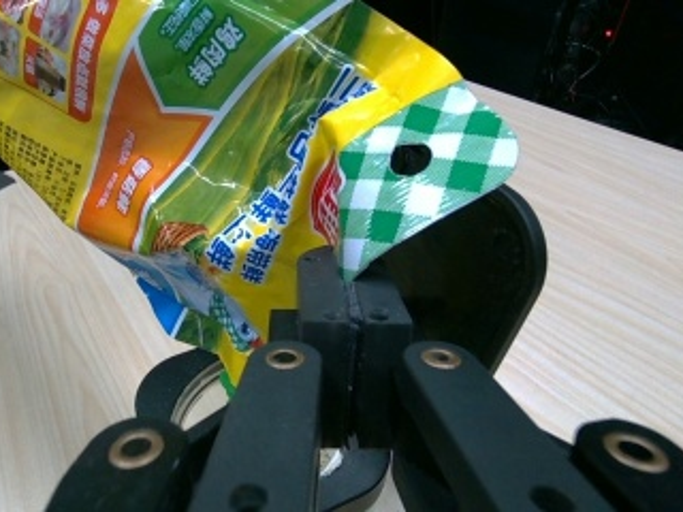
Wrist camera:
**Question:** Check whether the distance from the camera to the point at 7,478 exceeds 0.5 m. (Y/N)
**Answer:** N

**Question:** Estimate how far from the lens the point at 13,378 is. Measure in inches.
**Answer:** 9.9 in

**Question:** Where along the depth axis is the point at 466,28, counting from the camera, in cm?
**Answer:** 148.5 cm

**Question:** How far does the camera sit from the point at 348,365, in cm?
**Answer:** 8.0 cm

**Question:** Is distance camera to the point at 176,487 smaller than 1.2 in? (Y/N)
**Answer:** N

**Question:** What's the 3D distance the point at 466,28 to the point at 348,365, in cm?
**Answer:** 162.9 cm

